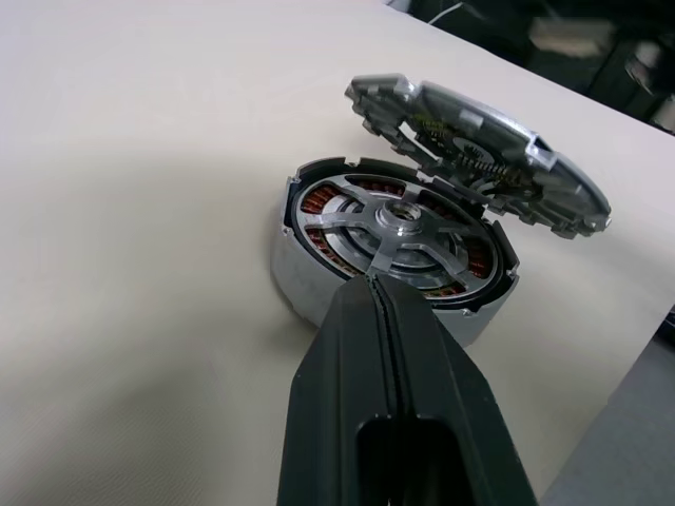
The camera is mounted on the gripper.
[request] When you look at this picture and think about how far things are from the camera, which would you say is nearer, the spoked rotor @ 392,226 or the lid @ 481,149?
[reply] the lid
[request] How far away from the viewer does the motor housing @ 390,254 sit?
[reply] 15.1 centimeters
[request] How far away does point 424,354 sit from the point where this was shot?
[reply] 6.5 centimeters
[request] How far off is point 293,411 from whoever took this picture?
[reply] 6.4 centimeters
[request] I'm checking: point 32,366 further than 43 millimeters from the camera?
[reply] yep
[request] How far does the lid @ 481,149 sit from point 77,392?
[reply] 13.4 centimeters
